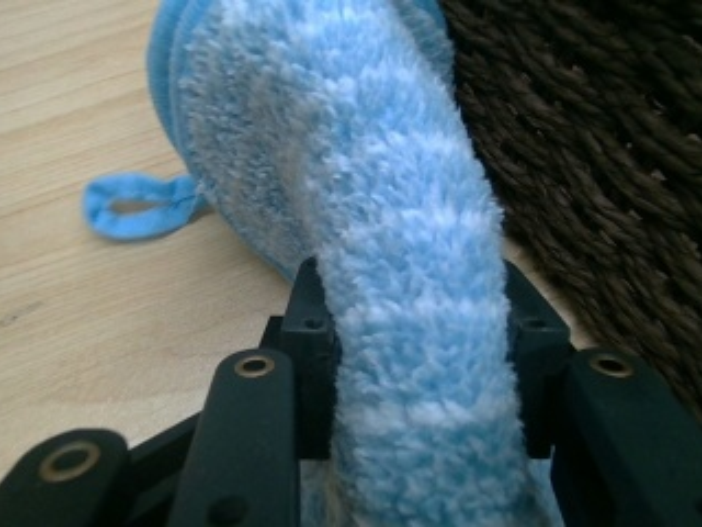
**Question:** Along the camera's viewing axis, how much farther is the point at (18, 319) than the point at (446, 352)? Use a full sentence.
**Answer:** The camera's distance to the point at (18, 319) is greater than its distance to the point at (446, 352) by 2.8 inches.

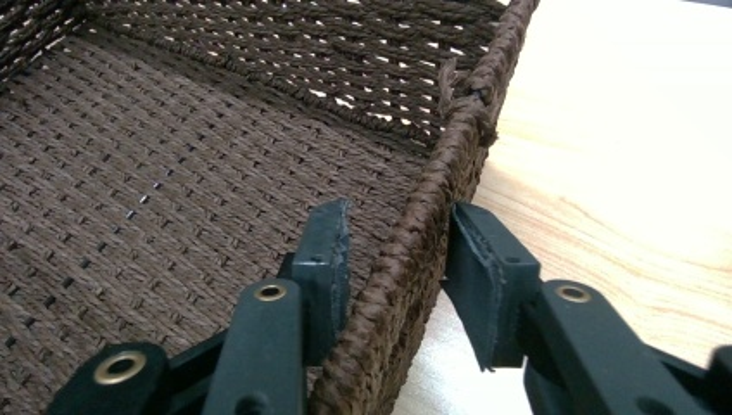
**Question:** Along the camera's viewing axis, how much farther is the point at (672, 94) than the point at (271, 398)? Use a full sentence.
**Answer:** The camera's distance to the point at (672, 94) is greater than its distance to the point at (271, 398) by 8.3 inches.

